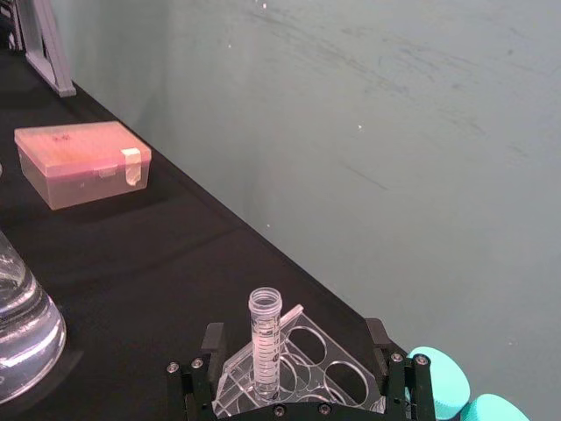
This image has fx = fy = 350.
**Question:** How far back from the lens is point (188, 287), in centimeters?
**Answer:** ~33.3 centimeters.

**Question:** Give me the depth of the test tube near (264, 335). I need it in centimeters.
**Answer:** ~19.4 centimeters.

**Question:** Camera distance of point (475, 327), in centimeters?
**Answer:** ~64.8 centimeters.

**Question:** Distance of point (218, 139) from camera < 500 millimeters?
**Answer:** No.

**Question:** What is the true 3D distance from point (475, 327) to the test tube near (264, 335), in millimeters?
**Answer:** ~611 millimeters.

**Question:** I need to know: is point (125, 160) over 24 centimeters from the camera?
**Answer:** Yes.

